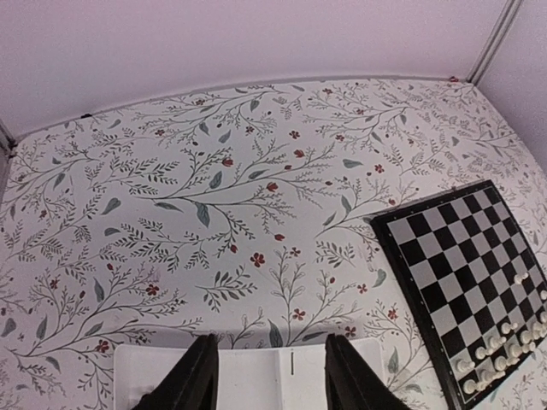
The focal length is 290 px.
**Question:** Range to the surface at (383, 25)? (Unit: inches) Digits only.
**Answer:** 19.2

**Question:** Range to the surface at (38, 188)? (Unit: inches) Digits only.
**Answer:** 14.0

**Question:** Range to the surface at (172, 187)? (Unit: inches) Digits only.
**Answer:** 14.9

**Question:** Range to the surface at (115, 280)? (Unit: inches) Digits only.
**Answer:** 11.9

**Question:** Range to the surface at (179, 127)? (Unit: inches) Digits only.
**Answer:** 17.2

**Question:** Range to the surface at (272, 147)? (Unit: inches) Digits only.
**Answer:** 16.9

